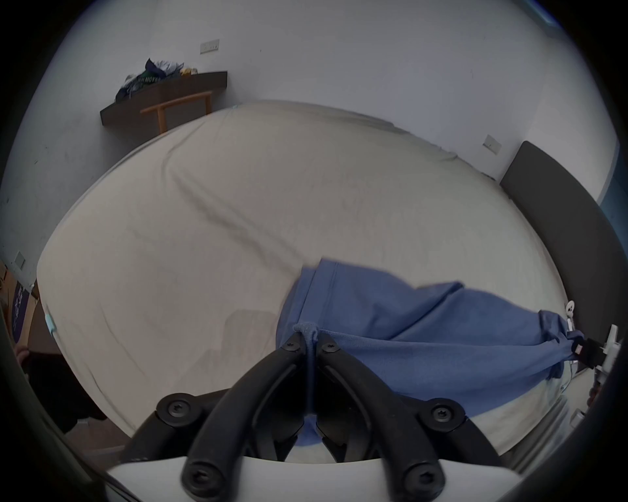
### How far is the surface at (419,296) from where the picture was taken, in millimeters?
approximately 194 mm

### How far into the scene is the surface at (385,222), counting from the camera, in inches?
approximately 11.2 in

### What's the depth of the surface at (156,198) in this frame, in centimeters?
approximately 23.9 cm

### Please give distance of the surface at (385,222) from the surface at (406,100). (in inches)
approximately 46.4 in

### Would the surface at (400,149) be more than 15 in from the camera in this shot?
yes

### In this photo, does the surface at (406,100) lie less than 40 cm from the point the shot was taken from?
no

